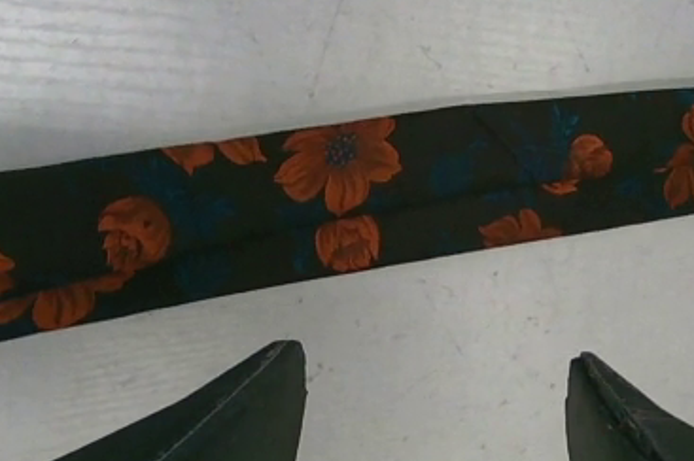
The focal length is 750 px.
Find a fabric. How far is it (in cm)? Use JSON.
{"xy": [0, 256], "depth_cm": 20.4}
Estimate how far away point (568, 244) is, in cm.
30.7
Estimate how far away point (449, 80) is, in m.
0.266
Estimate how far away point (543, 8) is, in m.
0.279
